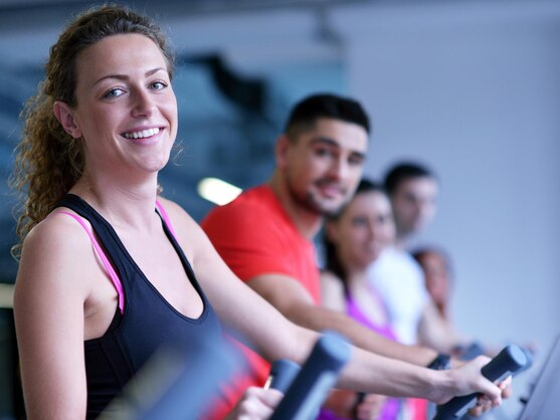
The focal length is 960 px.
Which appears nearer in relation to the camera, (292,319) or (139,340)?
(139,340)

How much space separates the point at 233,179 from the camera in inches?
473

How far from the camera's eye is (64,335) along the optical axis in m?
1.43

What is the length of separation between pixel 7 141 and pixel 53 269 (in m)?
9.46

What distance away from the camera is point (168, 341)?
160cm

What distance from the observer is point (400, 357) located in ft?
7.13

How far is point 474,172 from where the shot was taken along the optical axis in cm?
678

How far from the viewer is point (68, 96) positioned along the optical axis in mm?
1710

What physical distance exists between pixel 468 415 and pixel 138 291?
0.72m

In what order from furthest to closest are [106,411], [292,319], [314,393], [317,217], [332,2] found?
1. [332,2]
2. [317,217]
3. [292,319]
4. [106,411]
5. [314,393]

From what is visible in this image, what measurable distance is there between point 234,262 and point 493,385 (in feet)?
3.09

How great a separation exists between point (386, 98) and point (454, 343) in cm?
283

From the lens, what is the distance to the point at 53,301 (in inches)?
56.3

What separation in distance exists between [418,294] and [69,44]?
274cm

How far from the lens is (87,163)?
1700 mm

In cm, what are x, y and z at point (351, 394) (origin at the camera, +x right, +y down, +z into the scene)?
(21, 54, 280)

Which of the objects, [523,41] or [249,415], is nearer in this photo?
[249,415]

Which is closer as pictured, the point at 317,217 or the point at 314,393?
the point at 314,393

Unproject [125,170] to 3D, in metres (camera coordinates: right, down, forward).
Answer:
(-0.27, -0.07, 1.68)

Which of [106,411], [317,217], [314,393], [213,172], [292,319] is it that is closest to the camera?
[314,393]

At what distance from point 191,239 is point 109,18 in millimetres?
481

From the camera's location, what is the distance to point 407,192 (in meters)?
4.76

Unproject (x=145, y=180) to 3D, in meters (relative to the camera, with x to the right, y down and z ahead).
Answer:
(-0.24, -0.05, 1.71)
